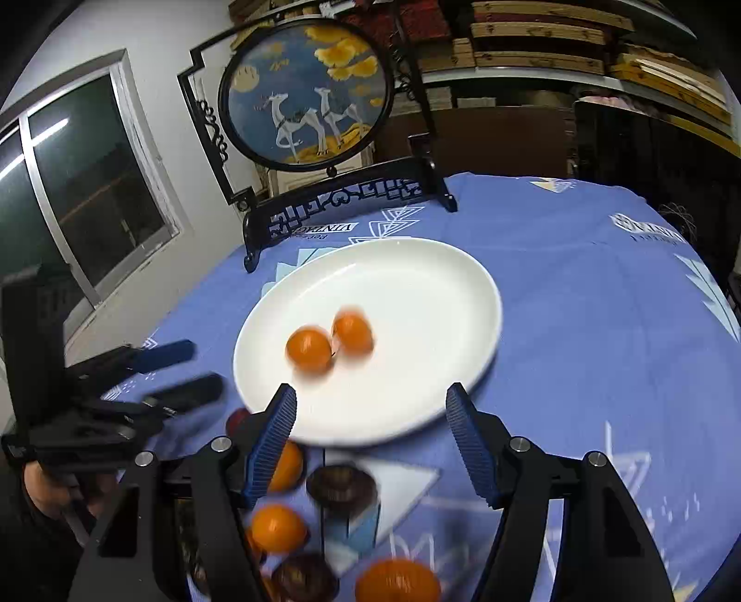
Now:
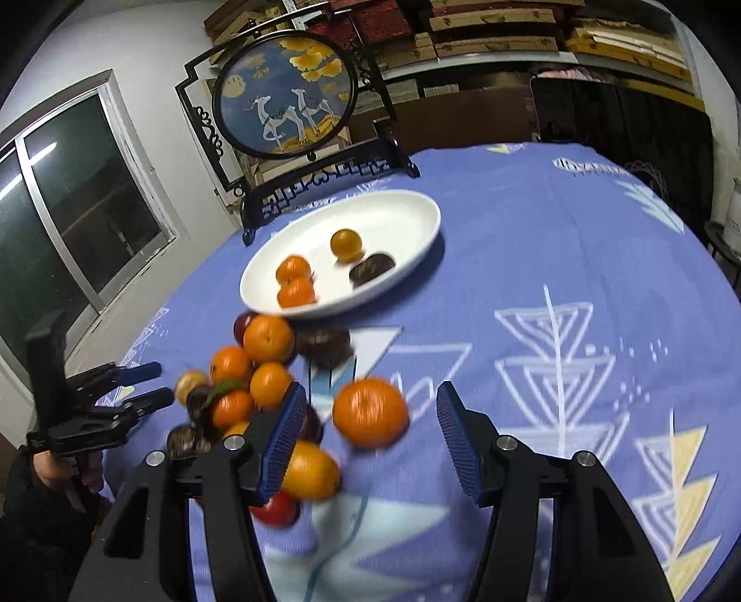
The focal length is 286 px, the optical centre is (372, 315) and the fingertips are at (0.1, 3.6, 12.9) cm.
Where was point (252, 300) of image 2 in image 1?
[248, 385]
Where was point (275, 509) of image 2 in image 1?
out of view
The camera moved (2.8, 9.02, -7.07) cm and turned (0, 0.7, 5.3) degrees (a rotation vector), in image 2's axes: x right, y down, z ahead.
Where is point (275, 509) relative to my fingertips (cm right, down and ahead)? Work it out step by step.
Match in image 1: out of view, so can't triangulate
Depth ≈ 13.0 cm
Right of the camera ≈ -5.6 cm
Down from the camera ≈ 11.2 cm
From the fingertips = (right, down, depth) - fingertips = (-5.6, 11.2, 13.0) - (0.1, 3.6, 12.9) = (-5.7, 7.6, 0.1) cm
Would closing now pinch that exact spot? no
